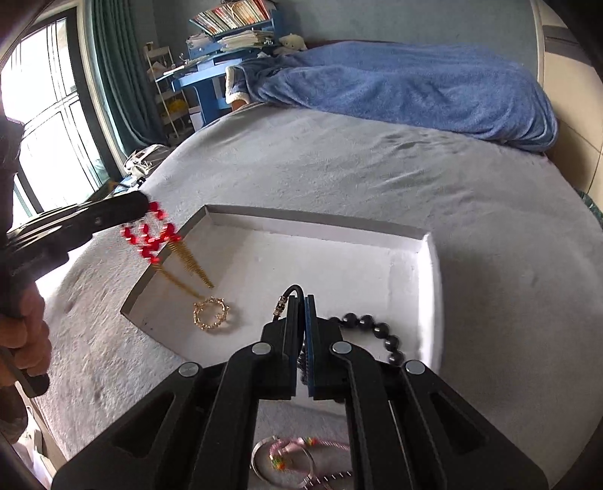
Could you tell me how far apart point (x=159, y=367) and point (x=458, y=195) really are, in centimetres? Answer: 49.2cm
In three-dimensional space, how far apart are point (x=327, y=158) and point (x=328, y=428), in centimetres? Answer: 44.7cm
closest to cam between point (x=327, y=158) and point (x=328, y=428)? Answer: point (x=328, y=428)
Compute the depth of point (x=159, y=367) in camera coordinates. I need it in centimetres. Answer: 18.2cm
